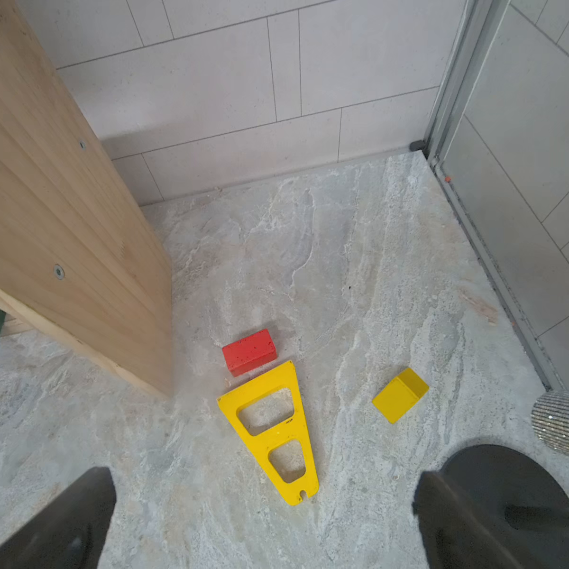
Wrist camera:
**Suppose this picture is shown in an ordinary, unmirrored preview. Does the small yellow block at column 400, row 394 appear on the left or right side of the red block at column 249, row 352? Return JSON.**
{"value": "right"}

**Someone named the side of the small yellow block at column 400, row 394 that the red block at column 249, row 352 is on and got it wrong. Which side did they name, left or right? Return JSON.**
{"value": "right"}

